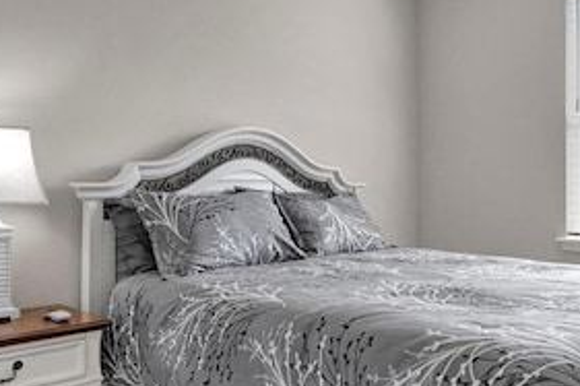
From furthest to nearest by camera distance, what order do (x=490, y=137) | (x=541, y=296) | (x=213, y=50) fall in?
(x=490, y=137) → (x=213, y=50) → (x=541, y=296)

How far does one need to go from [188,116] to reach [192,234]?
2.56 ft

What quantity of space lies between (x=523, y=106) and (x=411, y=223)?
1.10 m

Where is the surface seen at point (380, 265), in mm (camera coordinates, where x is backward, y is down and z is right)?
(-2562, 299, 384)

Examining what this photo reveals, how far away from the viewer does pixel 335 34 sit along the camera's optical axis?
150 inches

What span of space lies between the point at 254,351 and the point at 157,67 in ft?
5.58

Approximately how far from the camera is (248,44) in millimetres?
3391

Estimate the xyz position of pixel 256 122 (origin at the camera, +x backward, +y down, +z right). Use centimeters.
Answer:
(-344, -37, -16)

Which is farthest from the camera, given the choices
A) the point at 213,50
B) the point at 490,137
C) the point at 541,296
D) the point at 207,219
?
the point at 490,137

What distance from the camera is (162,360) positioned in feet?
7.04

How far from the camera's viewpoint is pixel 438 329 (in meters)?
1.45

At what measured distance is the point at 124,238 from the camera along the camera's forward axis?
2.71 m

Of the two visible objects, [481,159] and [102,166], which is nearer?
[102,166]

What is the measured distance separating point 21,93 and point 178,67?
729mm

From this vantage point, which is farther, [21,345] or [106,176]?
[106,176]

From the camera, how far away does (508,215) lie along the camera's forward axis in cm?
371

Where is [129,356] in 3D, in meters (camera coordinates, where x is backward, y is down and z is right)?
(-2.34, 0.58, -0.56)

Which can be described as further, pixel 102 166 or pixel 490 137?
pixel 490 137

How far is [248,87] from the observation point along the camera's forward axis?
3397 millimetres

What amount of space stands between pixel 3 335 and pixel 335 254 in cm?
138

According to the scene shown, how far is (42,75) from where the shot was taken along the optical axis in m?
2.71

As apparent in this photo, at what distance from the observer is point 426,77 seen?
167 inches

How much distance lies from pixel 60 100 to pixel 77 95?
2.9 inches
